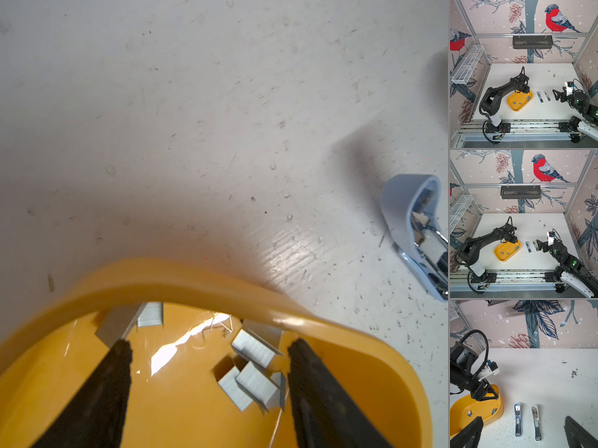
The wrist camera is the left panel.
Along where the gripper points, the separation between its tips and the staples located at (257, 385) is 31 mm.
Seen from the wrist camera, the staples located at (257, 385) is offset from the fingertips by 28 mm to the right.
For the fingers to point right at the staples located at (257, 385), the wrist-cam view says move down.
